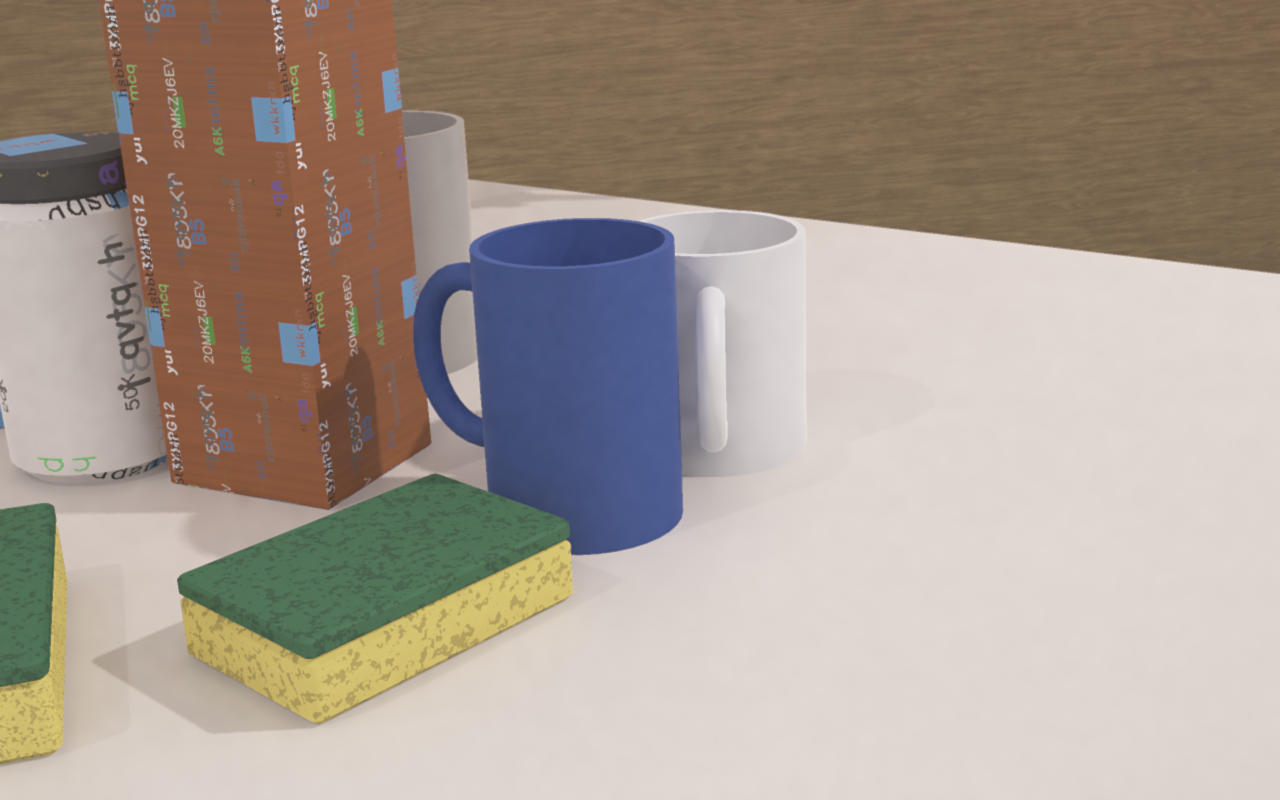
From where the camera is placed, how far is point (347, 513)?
0.500 meters

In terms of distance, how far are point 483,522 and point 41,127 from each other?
2.712 m

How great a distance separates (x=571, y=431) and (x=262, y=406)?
0.125 m

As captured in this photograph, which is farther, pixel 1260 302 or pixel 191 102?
pixel 1260 302

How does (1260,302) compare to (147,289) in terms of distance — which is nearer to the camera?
(147,289)

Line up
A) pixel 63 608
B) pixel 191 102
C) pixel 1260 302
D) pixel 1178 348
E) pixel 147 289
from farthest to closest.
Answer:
pixel 1260 302, pixel 1178 348, pixel 147 289, pixel 191 102, pixel 63 608

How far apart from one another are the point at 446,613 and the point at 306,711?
0.049 meters

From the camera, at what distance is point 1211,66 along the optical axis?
3496 millimetres

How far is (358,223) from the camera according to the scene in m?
0.565

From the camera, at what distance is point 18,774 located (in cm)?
41.5

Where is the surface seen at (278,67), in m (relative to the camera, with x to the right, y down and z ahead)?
(-0.117, -0.108, 0.516)

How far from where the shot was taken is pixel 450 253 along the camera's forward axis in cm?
69.4

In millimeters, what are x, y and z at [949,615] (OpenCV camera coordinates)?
(93, 64, 477)

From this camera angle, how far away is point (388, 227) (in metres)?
0.582

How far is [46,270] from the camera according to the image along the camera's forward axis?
0.568 metres

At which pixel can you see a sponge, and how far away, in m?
(374,593), 0.446 m

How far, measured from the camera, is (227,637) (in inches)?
17.69

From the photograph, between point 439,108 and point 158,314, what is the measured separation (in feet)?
8.510
